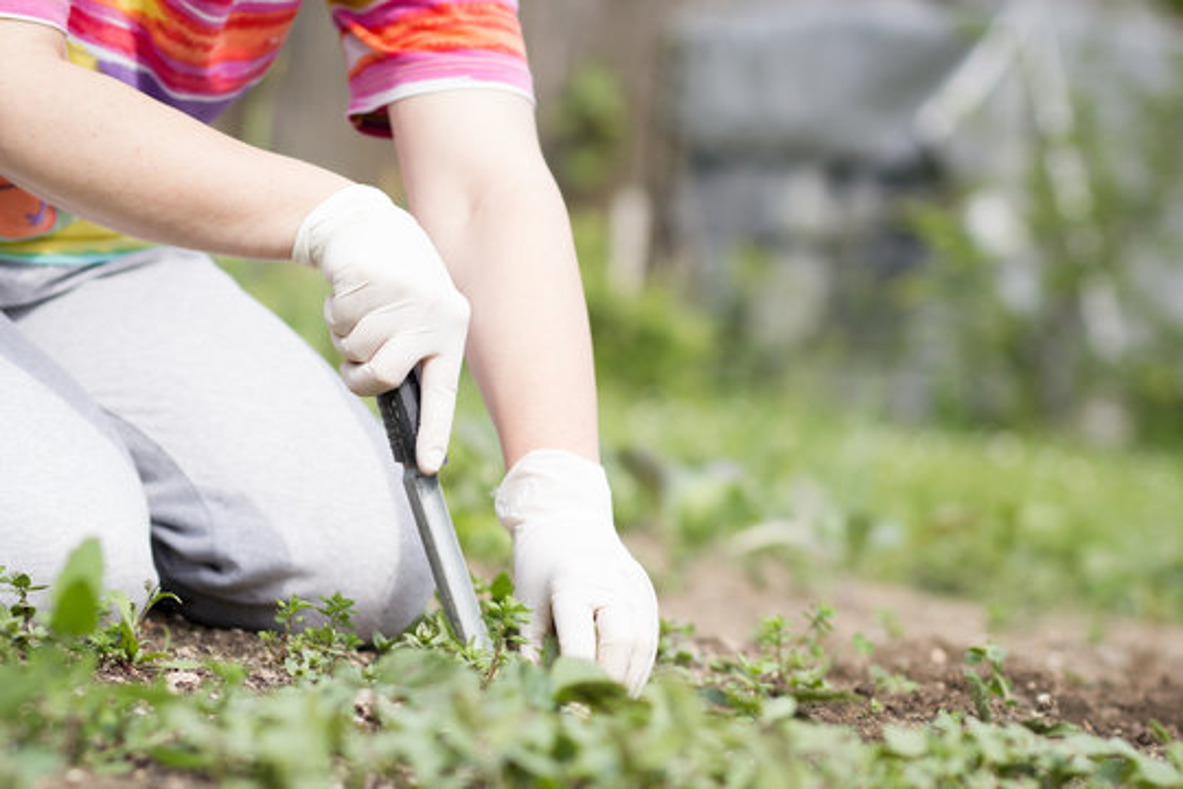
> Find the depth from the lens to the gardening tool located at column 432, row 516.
Roughly 1186 millimetres from the viewpoint.
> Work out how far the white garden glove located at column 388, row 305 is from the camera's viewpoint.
Its depth is about 1188 millimetres.
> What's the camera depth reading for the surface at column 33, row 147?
I'd estimate 1128 millimetres.
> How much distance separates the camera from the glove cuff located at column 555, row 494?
Its depth is about 1238 millimetres.
